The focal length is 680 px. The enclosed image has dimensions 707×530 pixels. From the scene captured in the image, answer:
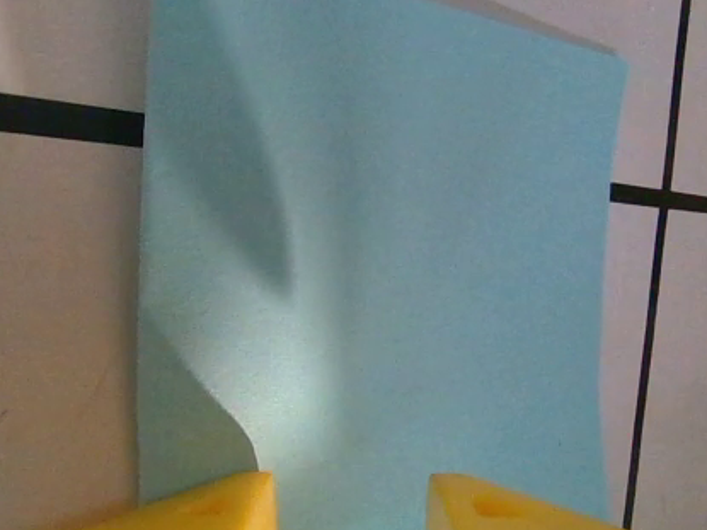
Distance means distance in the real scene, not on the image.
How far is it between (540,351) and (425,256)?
37 mm

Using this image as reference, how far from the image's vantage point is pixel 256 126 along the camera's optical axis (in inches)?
3.44

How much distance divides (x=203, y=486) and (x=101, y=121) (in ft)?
0.156

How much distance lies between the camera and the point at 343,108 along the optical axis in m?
0.095

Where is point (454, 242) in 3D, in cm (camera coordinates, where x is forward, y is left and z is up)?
(11.2, -1.7, 0.4)

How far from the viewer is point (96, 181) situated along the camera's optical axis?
7.6 centimetres

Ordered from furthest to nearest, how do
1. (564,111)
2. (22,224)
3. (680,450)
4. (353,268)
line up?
(680,450) → (564,111) → (353,268) → (22,224)

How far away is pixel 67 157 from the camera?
7.4cm

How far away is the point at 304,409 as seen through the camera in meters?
0.098

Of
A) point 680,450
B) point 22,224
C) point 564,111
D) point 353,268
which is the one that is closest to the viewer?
point 22,224

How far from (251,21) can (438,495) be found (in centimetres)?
6.4

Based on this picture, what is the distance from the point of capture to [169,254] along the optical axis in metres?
0.082

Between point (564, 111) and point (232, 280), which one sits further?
point (564, 111)

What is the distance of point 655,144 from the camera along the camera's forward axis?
0.146 m

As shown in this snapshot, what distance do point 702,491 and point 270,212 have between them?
5.99 inches

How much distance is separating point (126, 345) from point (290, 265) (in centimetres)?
2.4

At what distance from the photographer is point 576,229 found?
13.2 cm

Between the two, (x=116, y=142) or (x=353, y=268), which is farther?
(x=353, y=268)

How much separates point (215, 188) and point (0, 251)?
0.026 meters

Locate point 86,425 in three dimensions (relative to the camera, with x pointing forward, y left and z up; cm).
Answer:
(7.9, 3.2, -1.9)

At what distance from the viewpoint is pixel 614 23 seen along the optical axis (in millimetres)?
132

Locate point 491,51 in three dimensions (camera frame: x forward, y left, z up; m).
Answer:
(0.112, -0.023, 0.035)
